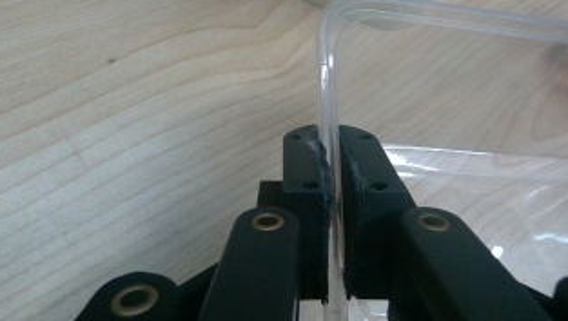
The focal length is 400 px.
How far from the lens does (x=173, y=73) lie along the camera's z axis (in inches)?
6.76

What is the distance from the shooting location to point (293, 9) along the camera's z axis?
0.197 metres

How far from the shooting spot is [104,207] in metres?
0.145

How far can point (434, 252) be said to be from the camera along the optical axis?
6.6 cm

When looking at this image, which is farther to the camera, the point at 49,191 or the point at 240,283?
the point at 49,191

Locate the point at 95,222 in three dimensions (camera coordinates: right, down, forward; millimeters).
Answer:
(-68, 22, 142)

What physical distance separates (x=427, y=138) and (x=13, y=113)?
0.578 ft

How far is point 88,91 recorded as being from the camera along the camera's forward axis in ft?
0.533

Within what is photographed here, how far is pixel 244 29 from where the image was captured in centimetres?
18.7

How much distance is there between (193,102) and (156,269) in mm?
69

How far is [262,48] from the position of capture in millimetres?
184

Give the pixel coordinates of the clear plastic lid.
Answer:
[487,111]

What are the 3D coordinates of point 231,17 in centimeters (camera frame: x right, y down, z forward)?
(-2.6, -7.0, 18.9)

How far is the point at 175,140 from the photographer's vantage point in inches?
6.27

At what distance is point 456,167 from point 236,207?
0.104 m

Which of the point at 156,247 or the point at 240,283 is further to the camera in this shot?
the point at 156,247

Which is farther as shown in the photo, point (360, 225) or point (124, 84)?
point (124, 84)
